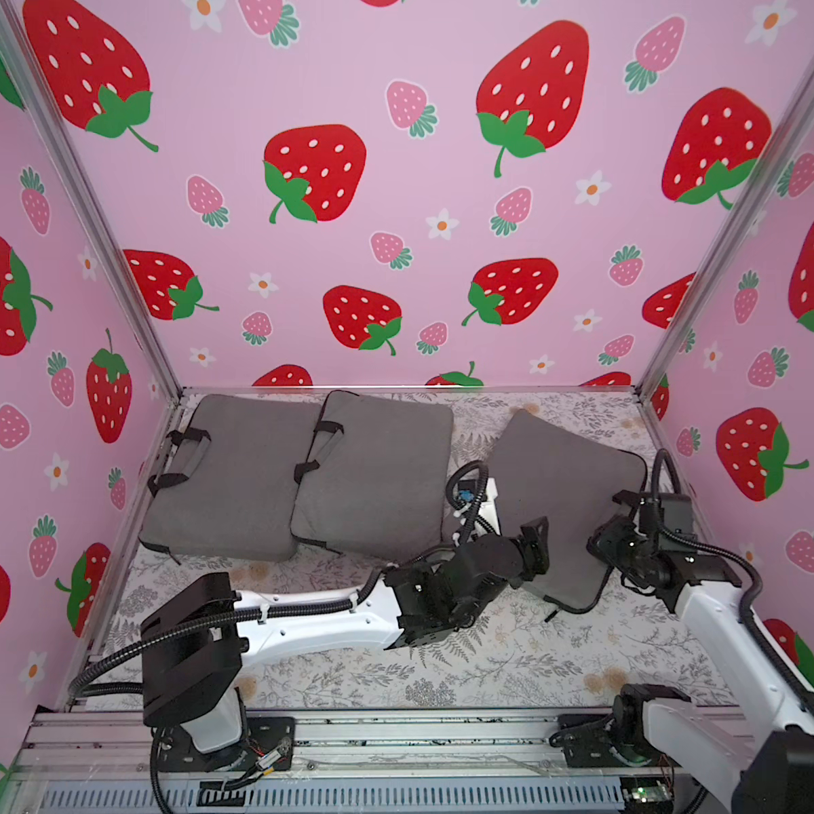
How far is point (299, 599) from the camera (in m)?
0.479
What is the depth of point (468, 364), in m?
1.223
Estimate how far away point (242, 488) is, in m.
1.004
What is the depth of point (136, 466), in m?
1.128
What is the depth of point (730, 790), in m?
0.478
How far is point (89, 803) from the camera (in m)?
0.710
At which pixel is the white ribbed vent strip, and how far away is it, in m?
(602, 795), 0.717 m
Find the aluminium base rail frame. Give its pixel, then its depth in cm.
(53, 746), 76.5 cm
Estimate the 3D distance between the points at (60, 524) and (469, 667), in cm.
73.1
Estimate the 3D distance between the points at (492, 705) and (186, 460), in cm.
74.1
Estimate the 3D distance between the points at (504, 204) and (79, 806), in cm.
119.0
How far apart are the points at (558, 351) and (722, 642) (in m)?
0.800
